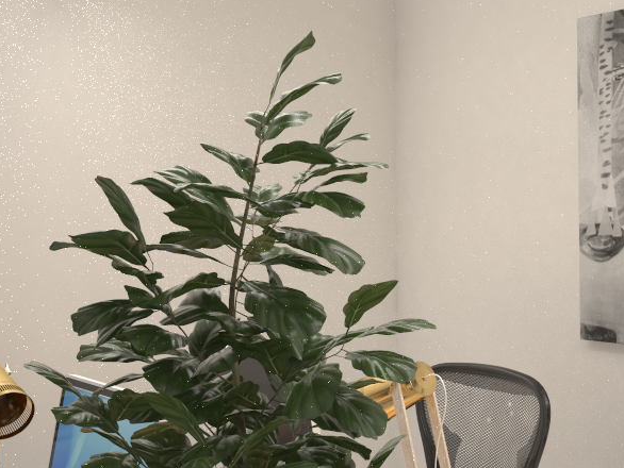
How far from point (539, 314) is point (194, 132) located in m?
1.51

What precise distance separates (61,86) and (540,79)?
5.82ft

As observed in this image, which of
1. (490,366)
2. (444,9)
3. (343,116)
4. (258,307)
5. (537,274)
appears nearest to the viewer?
(258,307)

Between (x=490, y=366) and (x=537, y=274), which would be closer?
(x=490, y=366)

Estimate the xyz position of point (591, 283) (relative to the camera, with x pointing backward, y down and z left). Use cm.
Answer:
(-335, 18, -101)

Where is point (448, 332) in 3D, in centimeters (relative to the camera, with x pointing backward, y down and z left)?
(-402, 42, -59)

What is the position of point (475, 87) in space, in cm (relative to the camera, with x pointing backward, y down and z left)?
(-388, -61, -68)

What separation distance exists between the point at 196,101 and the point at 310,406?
279 centimetres

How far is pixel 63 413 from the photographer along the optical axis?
3.65ft

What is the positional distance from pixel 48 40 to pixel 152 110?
44 cm

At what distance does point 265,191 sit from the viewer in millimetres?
1406

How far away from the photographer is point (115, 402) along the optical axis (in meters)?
1.15

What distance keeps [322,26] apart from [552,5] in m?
1.01

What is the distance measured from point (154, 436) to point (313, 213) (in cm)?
277

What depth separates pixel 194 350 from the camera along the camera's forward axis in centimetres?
133

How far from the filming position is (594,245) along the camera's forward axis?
3.33 metres

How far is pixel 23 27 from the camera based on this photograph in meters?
3.31

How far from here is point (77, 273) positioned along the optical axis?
3426mm

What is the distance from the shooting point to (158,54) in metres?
3.60

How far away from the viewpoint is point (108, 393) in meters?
2.05

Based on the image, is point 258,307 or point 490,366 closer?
point 258,307

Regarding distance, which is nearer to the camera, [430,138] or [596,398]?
[596,398]

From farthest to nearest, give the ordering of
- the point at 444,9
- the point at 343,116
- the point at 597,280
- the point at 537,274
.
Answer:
the point at 444,9, the point at 537,274, the point at 597,280, the point at 343,116
